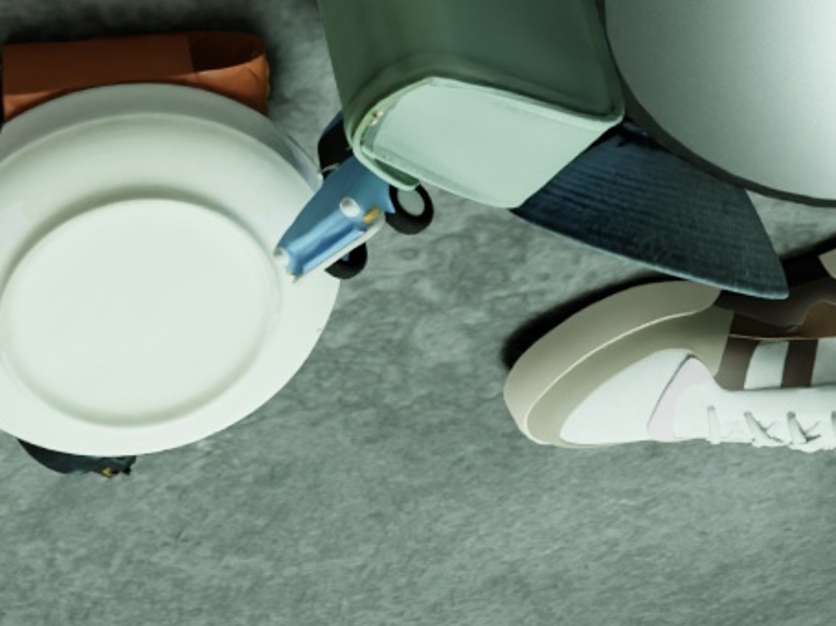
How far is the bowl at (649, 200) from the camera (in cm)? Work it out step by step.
Endpoints: (527, 198), (787, 295)
Physical span ≈ 13.0 cm
Span in the image = √((787 − 527)² + (295 − 198)²) = 278 px
Focal length ≈ 1690 px
Distance = focal length × physical span ÷ span in the image = 1690 × 13.0 ÷ 278 = 79.0 cm
